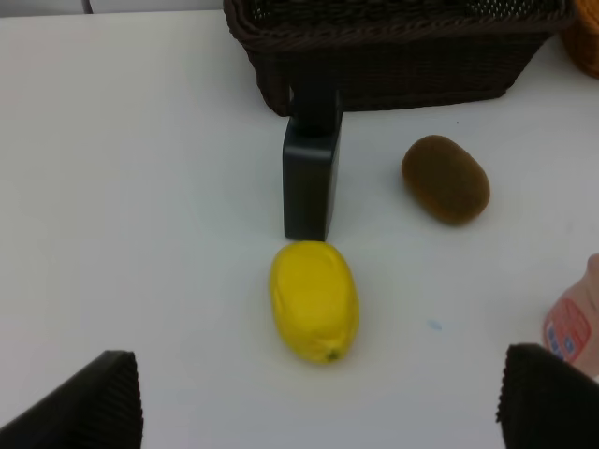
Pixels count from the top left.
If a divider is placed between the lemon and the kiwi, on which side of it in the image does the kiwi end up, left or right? right
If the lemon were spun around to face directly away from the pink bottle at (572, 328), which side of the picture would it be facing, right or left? left
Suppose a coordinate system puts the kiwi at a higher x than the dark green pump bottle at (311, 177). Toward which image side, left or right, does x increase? right
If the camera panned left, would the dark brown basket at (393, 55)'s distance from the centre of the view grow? yes
